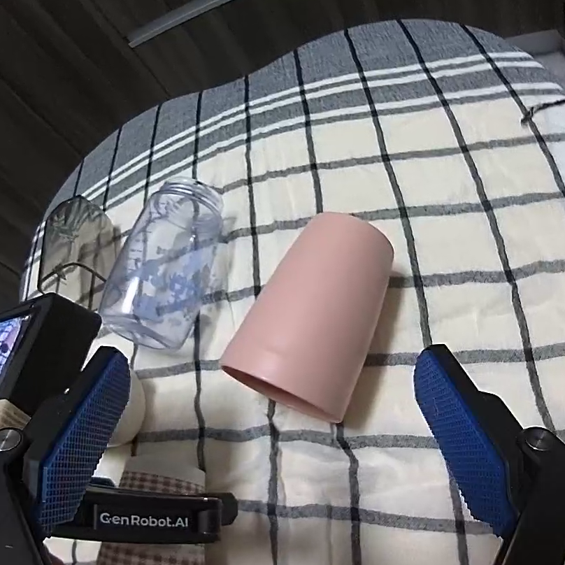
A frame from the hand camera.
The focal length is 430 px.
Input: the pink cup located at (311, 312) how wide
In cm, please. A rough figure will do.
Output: 7 centimetres, roughly.
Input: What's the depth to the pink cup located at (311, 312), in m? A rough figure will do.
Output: It's roughly 0.21 metres from the lens.
